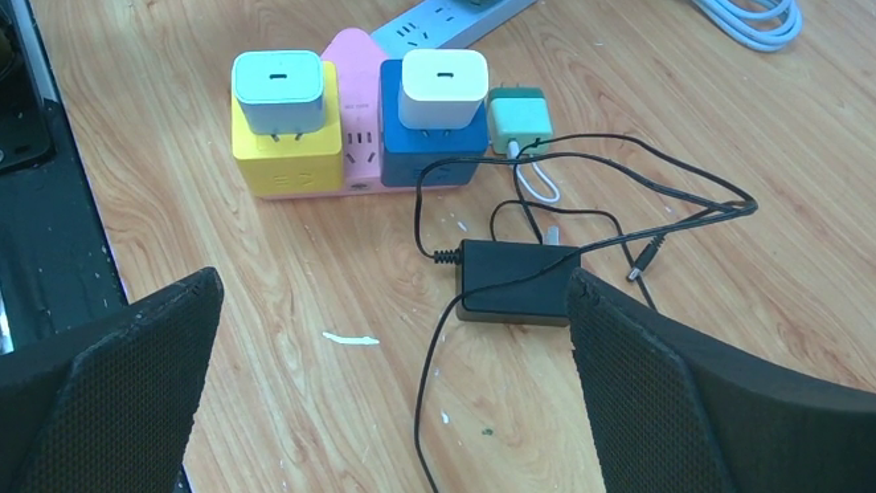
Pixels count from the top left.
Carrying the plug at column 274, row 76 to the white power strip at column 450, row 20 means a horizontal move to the right in the frame.
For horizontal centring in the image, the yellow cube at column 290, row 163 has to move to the right.
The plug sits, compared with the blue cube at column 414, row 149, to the left in the photo.
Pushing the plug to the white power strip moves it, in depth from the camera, farther
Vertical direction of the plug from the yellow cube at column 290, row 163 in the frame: up
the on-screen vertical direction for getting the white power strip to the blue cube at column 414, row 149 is down
